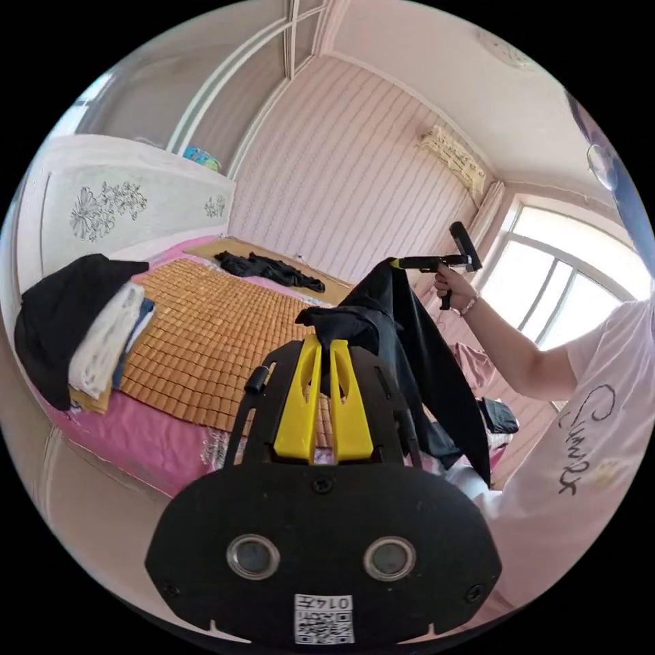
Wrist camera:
Prompt: Seen from the camera, which is farther off, pixel [207, 408] or pixel [473, 203]?
Response: pixel [473, 203]

Prompt: Which is farther from the spot the photo was taken from, pixel [204, 248] or pixel [470, 367]?
Response: pixel [204, 248]

Prompt: Quick one: depth of pixel [170, 242], in cm?
Response: 90

Prompt: So which is further, pixel [205, 245] or pixel [495, 303]?
Response: pixel [495, 303]

